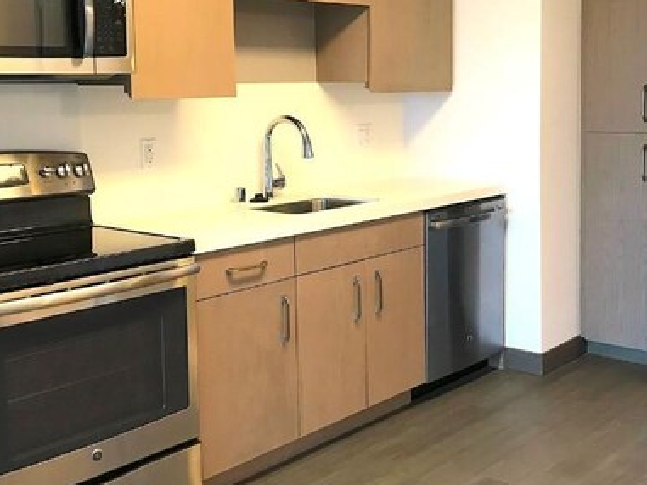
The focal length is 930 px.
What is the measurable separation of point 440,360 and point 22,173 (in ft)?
6.24

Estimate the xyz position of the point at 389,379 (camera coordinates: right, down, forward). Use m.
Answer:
(0.27, 0.55, 3.76)

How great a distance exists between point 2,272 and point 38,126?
79 cm

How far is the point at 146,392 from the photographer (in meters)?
2.83

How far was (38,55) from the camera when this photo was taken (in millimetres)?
2738

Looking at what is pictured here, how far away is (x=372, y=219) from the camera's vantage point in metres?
3.58

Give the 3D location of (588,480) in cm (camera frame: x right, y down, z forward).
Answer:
(91, 82, 317)

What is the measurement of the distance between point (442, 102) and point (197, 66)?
1.61 m

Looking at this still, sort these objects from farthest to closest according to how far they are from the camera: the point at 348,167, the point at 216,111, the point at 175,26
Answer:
1. the point at 348,167
2. the point at 216,111
3. the point at 175,26

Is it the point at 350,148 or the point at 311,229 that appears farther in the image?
the point at 350,148

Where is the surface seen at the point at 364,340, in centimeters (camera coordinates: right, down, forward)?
(16, 38, 363)

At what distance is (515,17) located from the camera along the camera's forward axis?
4.11m

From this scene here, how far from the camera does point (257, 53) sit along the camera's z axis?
3.77 meters

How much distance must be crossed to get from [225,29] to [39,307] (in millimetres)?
1243

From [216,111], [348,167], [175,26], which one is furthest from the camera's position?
[348,167]

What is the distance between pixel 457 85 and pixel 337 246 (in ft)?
4.41

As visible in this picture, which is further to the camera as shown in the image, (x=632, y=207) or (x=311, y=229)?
(x=632, y=207)

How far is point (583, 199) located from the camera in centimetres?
442

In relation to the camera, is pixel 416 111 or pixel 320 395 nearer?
pixel 320 395

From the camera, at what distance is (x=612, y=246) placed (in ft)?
14.3

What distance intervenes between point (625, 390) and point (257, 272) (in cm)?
186

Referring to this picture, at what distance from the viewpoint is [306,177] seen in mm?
4089

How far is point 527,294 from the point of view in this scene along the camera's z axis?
4273 mm
